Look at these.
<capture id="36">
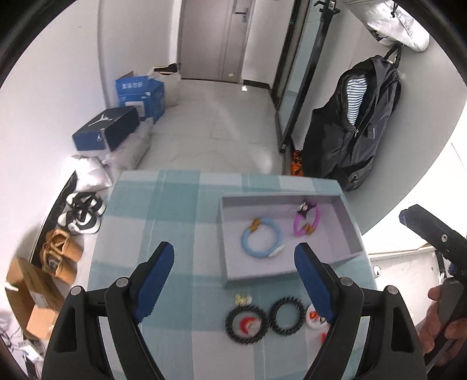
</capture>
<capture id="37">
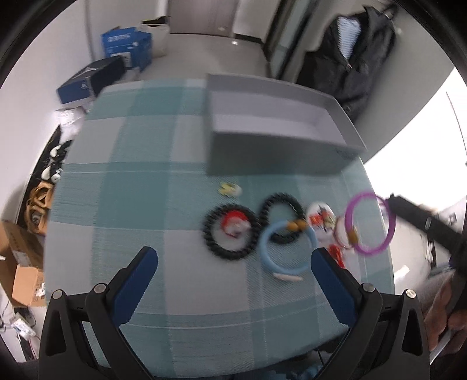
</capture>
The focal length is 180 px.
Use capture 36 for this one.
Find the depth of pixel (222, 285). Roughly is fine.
20 cm

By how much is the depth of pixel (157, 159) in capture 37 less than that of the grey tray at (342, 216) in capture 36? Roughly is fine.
6 cm

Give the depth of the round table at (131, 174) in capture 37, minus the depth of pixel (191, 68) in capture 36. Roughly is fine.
-165 cm

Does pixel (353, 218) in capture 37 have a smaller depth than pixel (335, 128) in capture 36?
yep

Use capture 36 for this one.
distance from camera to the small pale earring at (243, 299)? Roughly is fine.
19 cm

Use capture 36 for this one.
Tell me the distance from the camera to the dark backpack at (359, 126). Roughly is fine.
34 cm

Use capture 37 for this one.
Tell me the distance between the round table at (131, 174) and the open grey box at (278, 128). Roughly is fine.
19 cm

